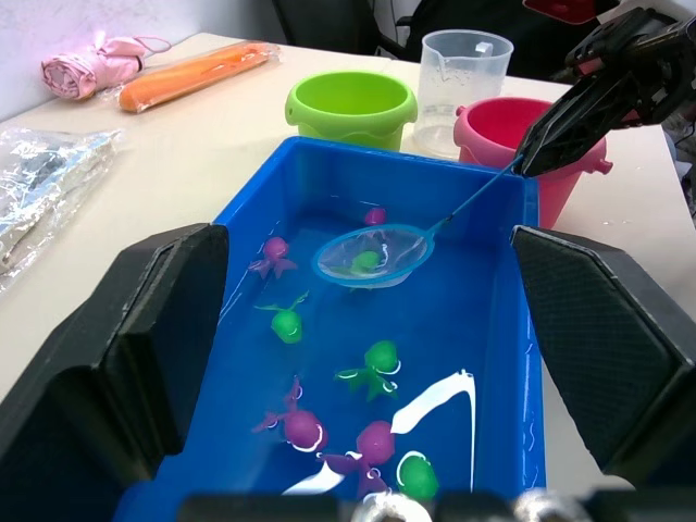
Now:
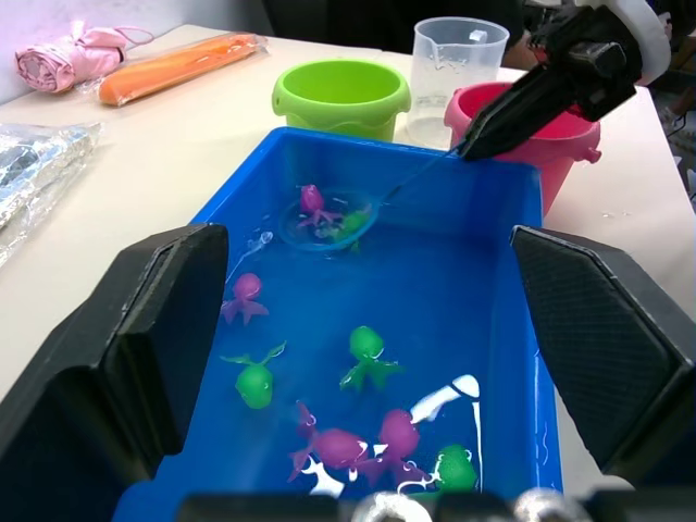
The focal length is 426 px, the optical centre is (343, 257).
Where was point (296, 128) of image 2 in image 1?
[308, 138]
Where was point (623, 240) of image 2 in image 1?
[623, 244]
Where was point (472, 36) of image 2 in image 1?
[478, 48]
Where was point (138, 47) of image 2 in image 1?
[156, 55]
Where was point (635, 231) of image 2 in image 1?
[634, 239]
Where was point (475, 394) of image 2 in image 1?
[474, 391]
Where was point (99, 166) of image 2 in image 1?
[120, 171]
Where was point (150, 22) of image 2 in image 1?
[168, 31]
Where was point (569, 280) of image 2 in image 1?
on the gripper
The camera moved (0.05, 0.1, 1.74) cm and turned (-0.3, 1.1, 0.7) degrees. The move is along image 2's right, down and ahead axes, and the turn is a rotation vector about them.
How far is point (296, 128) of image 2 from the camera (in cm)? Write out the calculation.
Same point in image 1: (308, 138)
Lens distortion: small
With the camera's turn undone = (308, 138) rotated by (0.3, -1.1, -0.7) degrees = (298, 136)
Parallax in y = 136 - 128 = 8 px, too small to triangulate
Depth ≈ 32.5 cm
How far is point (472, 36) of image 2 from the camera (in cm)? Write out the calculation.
Same point in image 1: (478, 48)
Lens distortion: small
With the camera's turn undone = (478, 48) rotated by (0.3, -1.1, -0.7) degrees = (467, 45)
Parallax in y = 45 - 36 = 9 px, too small to triangulate
Depth ≈ 47.2 cm
